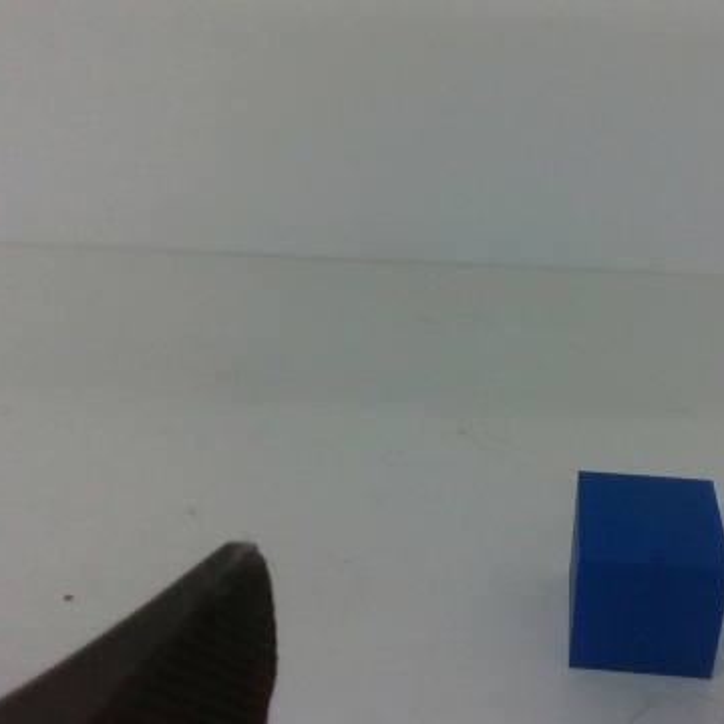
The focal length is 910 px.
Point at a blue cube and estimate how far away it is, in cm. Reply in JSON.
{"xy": [650, 576], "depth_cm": 28.7}
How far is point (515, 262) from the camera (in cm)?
64.9
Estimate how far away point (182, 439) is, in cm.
43.4
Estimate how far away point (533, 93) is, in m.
0.60
